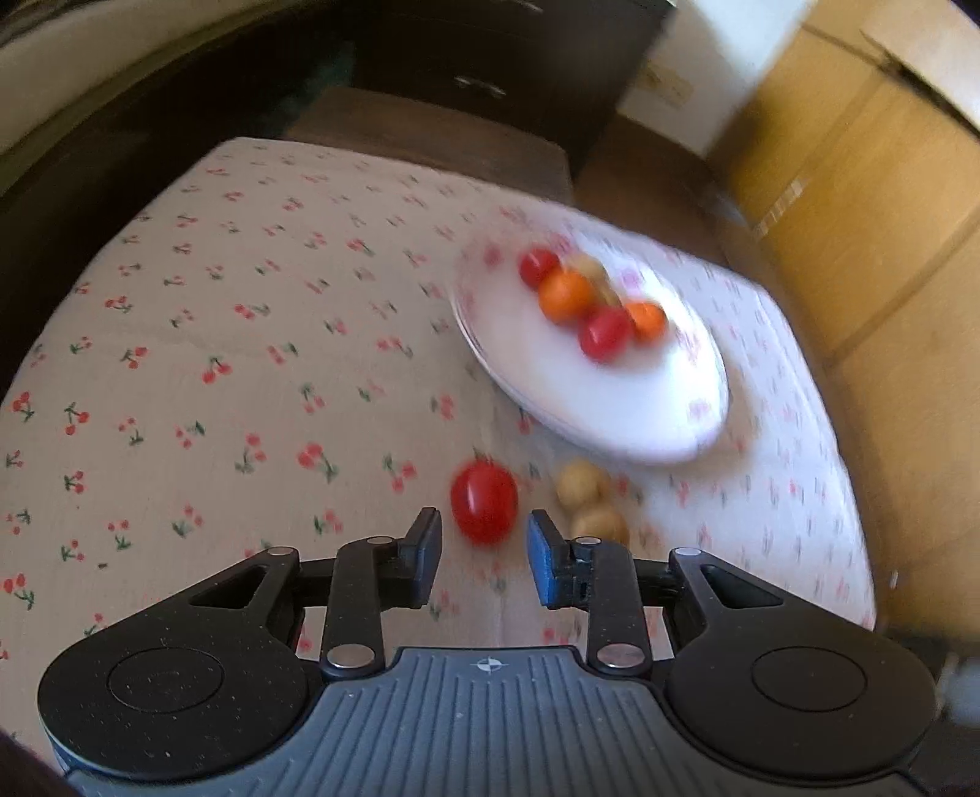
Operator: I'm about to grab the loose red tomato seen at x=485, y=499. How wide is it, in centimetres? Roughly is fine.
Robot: It measures about 3 centimetres.
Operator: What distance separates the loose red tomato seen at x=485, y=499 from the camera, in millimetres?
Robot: Maybe 187 millimetres.
